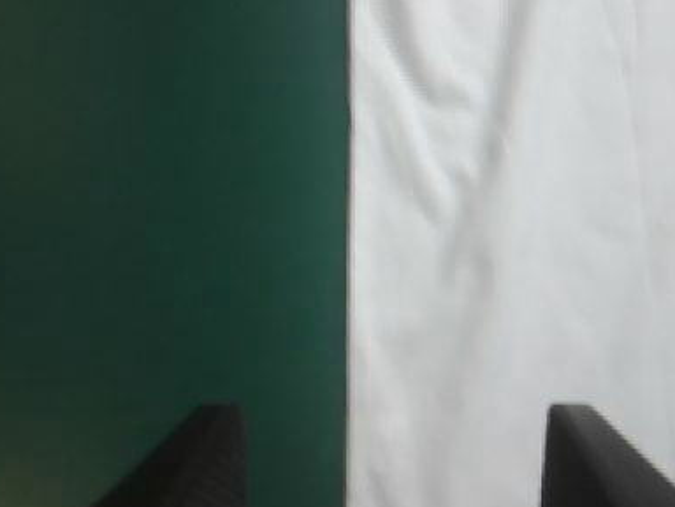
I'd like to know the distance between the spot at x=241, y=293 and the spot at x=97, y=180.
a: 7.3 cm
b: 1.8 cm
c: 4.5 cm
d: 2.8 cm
a: 7.3 cm
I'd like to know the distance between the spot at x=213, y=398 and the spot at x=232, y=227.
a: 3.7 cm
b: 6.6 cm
b: 6.6 cm
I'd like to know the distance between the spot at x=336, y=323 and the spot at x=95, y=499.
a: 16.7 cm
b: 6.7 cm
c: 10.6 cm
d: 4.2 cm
c: 10.6 cm
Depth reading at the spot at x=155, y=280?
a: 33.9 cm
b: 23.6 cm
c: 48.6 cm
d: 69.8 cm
a: 33.9 cm
